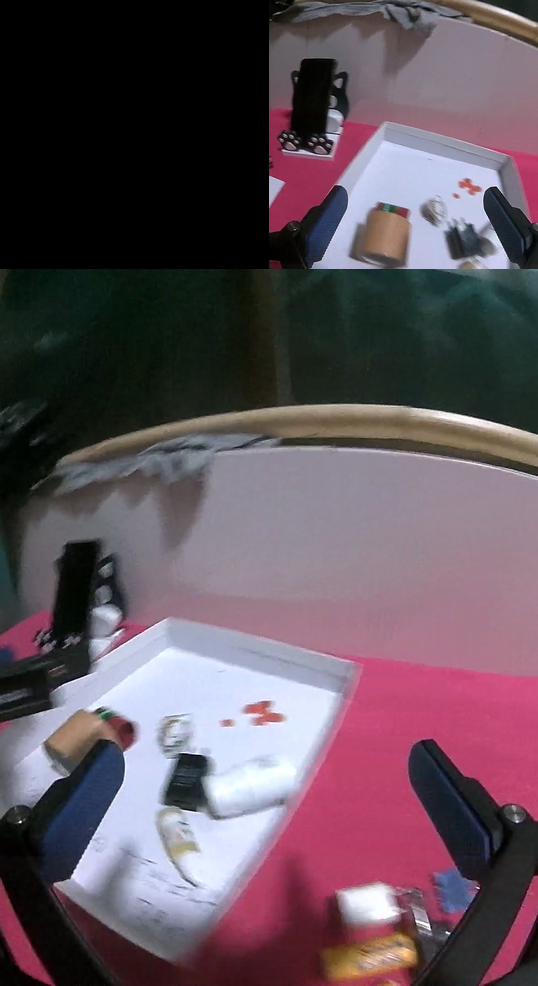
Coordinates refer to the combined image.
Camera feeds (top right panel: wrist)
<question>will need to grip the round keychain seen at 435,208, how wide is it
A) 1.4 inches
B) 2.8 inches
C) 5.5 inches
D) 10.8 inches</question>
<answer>A) 1.4 inches</answer>
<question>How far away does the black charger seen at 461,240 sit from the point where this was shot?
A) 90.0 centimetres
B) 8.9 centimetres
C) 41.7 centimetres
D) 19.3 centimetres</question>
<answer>D) 19.3 centimetres</answer>
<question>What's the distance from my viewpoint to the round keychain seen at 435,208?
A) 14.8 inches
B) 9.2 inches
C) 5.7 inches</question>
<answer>B) 9.2 inches</answer>
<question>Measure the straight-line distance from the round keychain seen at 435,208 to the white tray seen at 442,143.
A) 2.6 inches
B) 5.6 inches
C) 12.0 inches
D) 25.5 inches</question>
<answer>B) 5.6 inches</answer>
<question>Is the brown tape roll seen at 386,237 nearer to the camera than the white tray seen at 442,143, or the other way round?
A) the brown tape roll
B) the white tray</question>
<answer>A) the brown tape roll</answer>
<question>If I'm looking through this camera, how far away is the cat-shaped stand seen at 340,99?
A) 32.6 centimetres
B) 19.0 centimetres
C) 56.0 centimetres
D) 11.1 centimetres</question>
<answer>A) 32.6 centimetres</answer>
